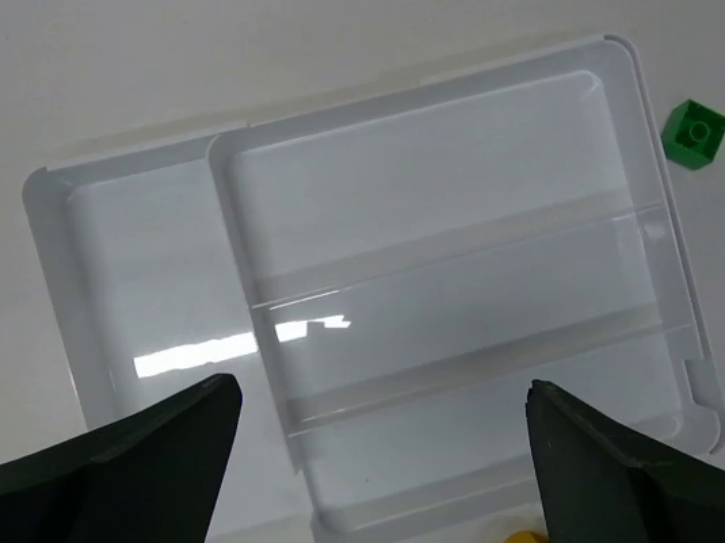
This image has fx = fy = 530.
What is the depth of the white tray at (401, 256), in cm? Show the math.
True span ≈ 37.7 cm
Opposite edges: (79, 394), (678, 232)
Span in the image = √((678 − 79)² + (394 − 232)²) = 621 px
Depth = focal length × true span ÷ span in the image = 530 × 37.7 ÷ 621 = 32.2 cm
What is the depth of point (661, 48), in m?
0.363
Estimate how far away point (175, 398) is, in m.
0.121
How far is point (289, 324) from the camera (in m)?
0.348
